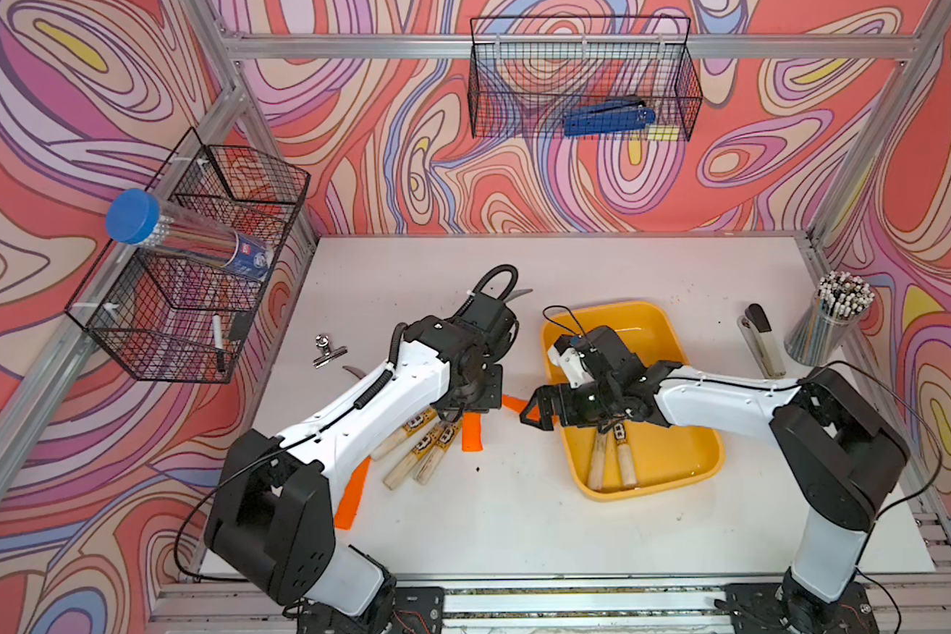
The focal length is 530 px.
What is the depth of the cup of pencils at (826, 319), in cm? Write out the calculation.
Real size ≈ 20.2 cm
Edges: (793, 362), (858, 276)
Apparent size = √((858 - 793)² + (362 - 276)²) = 108 px
Distance from the camera = focal length × real size / apparent size = 530 × 20.2 / 108 = 99.1 cm
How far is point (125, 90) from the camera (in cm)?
71.6
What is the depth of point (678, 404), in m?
0.639
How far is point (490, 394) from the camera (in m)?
0.758
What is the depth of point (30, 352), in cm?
59.1
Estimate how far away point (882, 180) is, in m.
1.044
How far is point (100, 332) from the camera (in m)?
0.620
